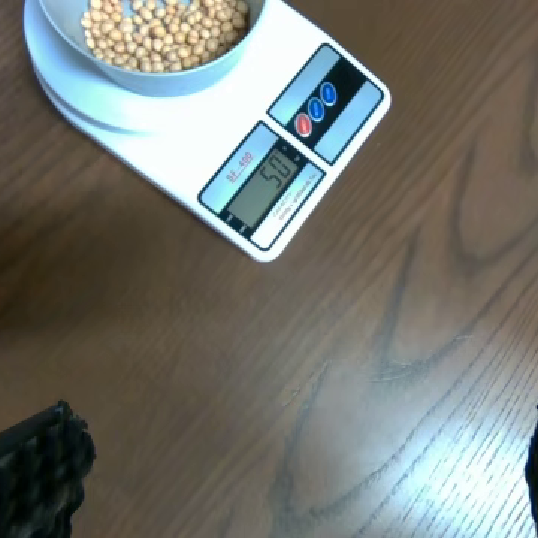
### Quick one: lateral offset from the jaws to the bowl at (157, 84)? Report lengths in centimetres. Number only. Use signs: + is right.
-8.2

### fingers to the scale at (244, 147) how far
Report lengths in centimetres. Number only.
24.4

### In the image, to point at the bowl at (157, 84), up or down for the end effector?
up

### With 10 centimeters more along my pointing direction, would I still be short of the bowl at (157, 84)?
Yes

